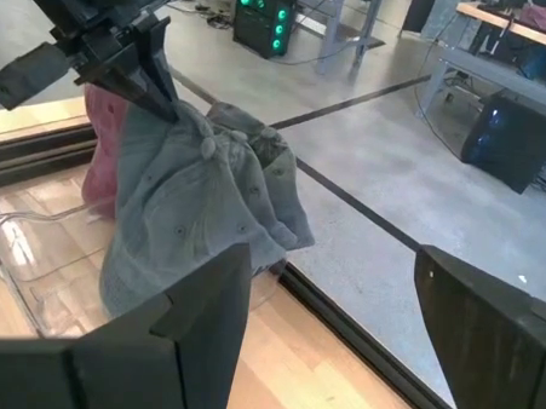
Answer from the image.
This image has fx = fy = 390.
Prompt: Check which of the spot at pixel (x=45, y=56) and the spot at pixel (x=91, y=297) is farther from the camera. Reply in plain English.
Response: It's the spot at pixel (x=91, y=297).

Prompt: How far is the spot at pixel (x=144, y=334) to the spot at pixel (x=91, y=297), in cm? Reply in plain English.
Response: Just about 41.4 centimeters.

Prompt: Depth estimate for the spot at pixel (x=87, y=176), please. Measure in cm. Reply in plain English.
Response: Around 51.2 centimeters.

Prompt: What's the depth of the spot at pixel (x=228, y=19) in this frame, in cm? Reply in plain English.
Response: 376.0 centimeters or so.

